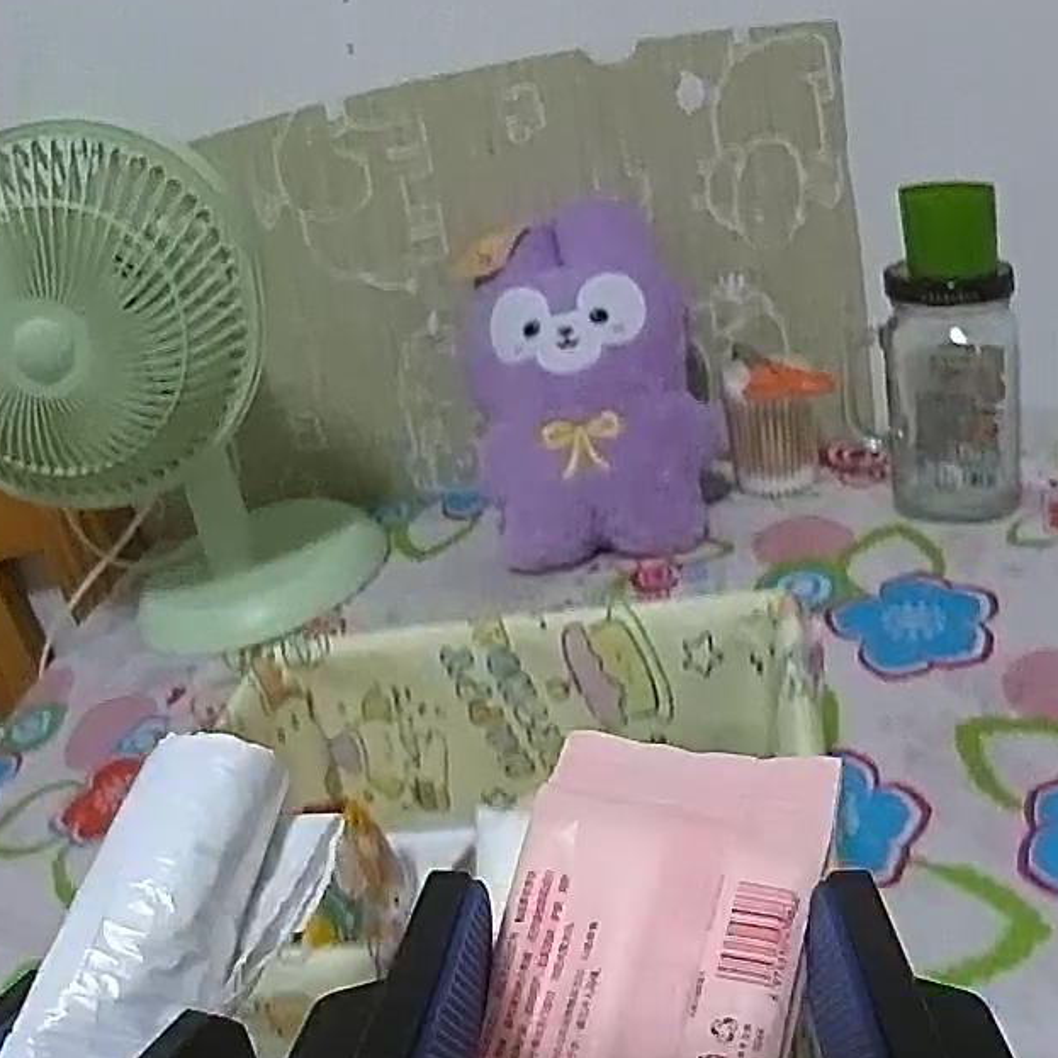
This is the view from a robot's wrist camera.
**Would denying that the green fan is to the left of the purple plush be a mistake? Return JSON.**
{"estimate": "yes"}

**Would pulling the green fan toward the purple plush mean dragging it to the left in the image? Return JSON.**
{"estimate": "no"}

